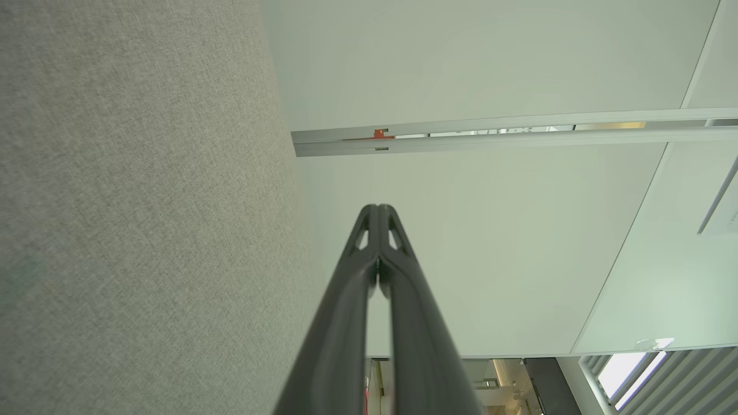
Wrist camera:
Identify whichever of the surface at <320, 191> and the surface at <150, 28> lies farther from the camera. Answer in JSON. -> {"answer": "surface at <320, 191>"}
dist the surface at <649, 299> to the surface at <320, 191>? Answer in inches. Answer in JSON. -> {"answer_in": 46.9}
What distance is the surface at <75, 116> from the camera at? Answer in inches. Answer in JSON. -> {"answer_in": 4.9}
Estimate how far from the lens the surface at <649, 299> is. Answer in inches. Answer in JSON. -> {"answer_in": 36.9}
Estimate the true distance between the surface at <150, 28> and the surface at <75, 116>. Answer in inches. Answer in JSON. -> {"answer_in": 3.2}
